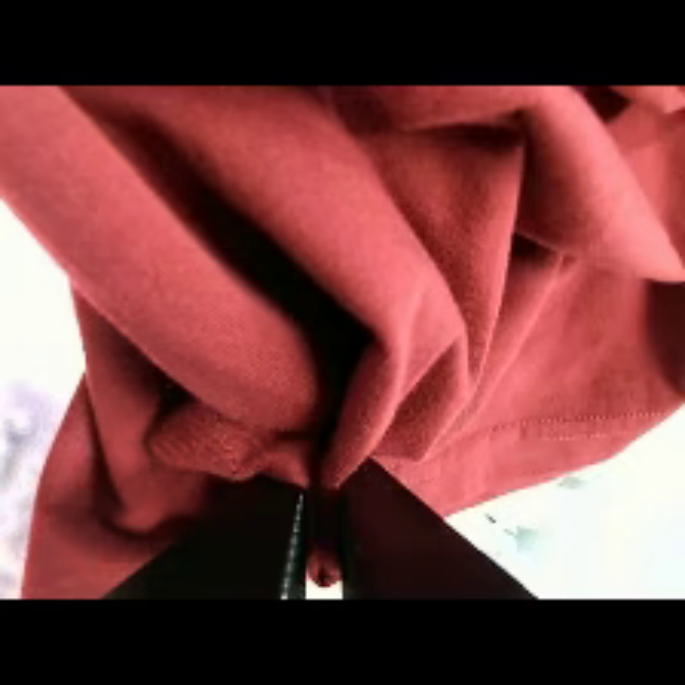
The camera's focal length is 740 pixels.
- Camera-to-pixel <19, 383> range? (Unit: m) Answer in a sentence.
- Pixel <19, 383> sits about 0.146 metres away.
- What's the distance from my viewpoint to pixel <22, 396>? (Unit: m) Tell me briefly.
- Roughly 0.148 metres from the viewpoint.
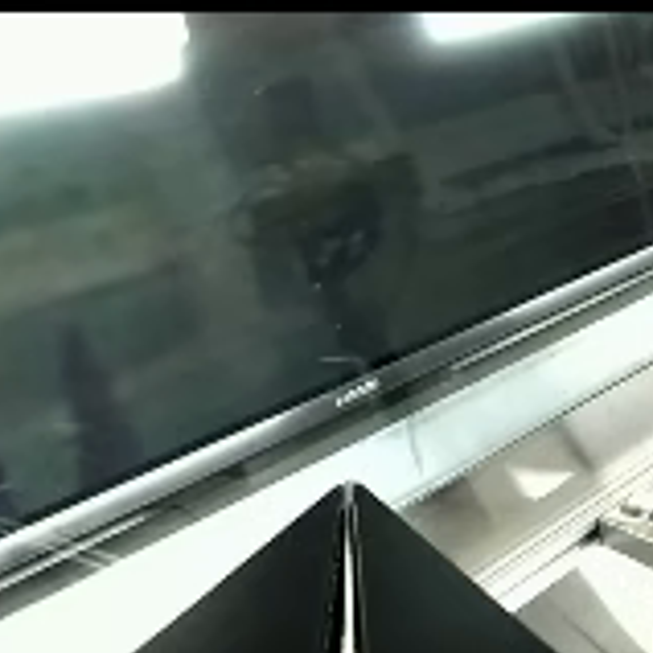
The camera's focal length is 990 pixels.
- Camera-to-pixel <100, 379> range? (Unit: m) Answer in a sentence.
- Pixel <100, 379> sits about 0.393 metres away.
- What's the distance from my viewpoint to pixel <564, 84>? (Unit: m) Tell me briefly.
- Roughly 0.553 metres from the viewpoint.
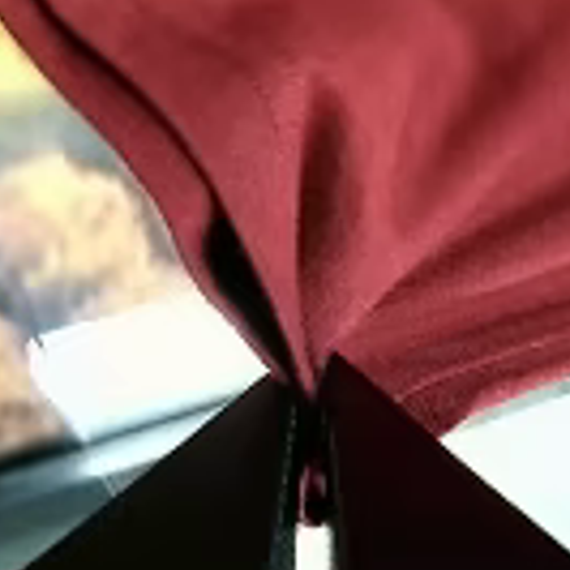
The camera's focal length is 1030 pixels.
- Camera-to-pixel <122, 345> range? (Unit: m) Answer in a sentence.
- Pixel <122, 345> sits about 0.258 metres away.
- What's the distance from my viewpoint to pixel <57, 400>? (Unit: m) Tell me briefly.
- Roughly 0.260 metres from the viewpoint.
